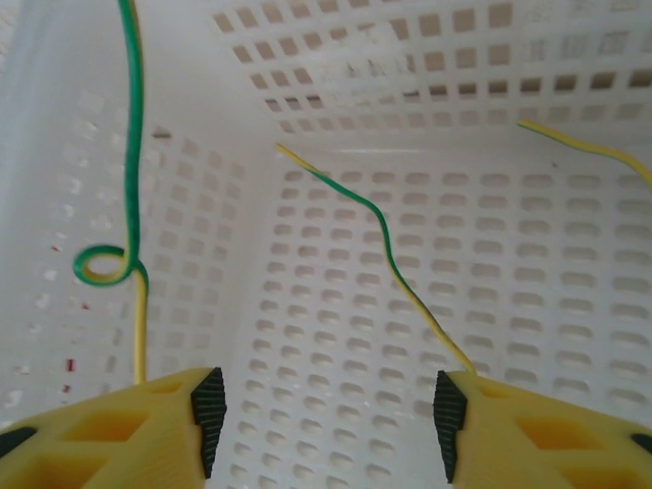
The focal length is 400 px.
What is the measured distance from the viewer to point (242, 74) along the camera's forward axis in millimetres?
166

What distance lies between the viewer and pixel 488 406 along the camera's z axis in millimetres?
72

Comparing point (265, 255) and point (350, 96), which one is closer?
point (350, 96)

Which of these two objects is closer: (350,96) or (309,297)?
(350,96)

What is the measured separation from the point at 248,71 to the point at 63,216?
90 mm

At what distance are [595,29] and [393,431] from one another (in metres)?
0.150

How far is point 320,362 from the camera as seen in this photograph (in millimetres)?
175

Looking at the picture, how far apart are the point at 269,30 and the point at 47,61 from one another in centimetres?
7.7

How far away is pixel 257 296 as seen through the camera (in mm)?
193

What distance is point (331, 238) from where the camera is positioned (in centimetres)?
18.4

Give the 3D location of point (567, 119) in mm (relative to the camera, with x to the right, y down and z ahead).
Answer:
(87, -45, 142)

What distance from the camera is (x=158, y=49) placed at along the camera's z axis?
0.500 feet

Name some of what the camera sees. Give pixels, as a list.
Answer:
- green-yellow strand (386, 240)

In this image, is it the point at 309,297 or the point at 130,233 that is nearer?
the point at 130,233

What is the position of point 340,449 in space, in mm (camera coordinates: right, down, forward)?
(7, 84, 163)

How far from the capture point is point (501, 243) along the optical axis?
0.155 meters

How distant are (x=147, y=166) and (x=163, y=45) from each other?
47mm

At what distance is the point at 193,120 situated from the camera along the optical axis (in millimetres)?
172
